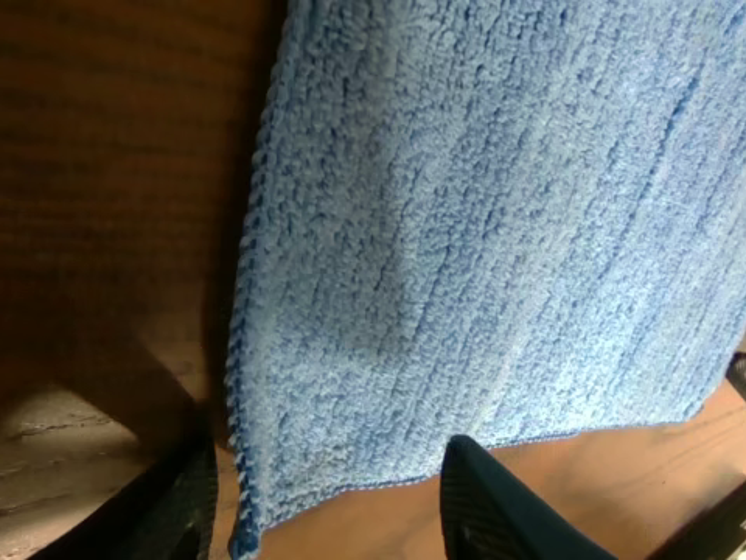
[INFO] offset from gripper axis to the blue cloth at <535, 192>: right 5.0 cm, up 3.9 cm
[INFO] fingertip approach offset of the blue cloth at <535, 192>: 4.3 cm
